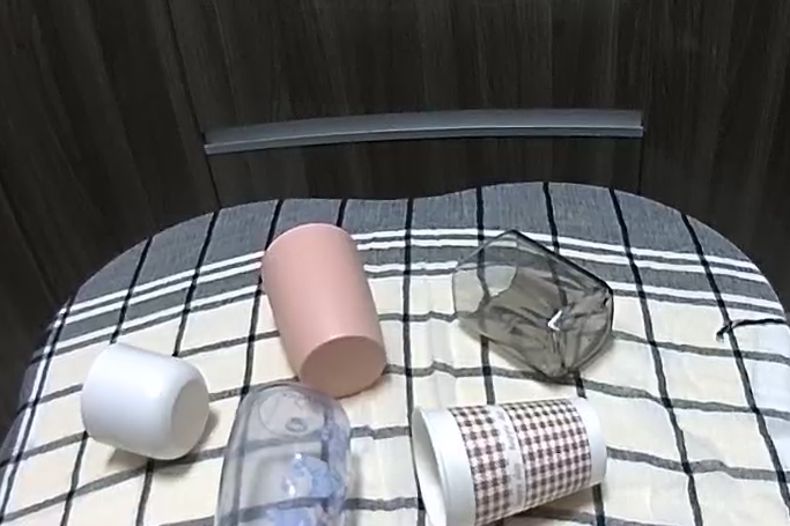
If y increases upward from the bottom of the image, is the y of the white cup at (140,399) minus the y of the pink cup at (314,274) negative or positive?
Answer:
negative
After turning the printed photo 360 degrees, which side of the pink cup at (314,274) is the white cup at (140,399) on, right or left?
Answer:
left
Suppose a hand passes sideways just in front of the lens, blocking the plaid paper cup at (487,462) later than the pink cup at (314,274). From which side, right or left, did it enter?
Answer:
left
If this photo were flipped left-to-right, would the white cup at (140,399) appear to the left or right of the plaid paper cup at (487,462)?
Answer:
right
